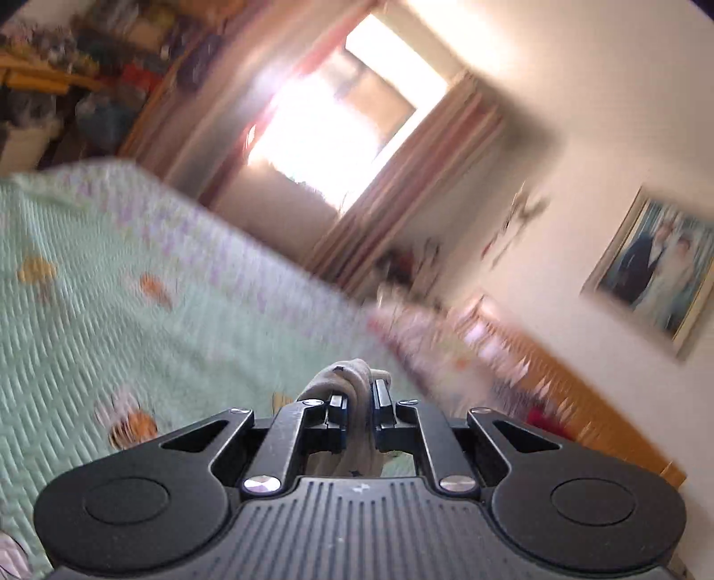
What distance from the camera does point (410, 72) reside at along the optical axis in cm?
241.6

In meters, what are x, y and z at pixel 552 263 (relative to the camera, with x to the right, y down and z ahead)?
(1.239, -0.286, 1.898)

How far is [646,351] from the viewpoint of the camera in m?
1.19

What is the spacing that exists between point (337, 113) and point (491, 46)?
61.30 inches

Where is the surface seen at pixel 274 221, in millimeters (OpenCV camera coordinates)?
(-643, -642, 2365)

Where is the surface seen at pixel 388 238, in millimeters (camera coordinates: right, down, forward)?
(219, -541, 2574)

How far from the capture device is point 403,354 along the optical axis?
5.213ft

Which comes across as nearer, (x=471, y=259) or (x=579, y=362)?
(x=579, y=362)

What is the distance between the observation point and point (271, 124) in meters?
2.00

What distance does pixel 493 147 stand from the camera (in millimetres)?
2634

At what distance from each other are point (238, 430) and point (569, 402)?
1.67 meters

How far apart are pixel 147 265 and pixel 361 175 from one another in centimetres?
220.2

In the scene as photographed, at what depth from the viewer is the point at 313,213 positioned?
2461 millimetres

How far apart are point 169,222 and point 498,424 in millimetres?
1239

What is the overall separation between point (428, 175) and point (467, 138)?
1.647 ft

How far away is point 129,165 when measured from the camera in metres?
1.14

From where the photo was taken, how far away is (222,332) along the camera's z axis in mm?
723

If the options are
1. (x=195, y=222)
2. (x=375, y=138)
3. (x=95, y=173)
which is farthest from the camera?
(x=375, y=138)

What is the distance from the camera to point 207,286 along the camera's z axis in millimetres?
859

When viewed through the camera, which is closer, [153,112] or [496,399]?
[496,399]

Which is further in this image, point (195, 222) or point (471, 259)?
point (471, 259)

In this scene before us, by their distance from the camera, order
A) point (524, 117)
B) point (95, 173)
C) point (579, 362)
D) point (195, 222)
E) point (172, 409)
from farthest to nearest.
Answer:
point (524, 117) → point (579, 362) → point (195, 222) → point (95, 173) → point (172, 409)

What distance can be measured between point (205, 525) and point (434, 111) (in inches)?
111.13
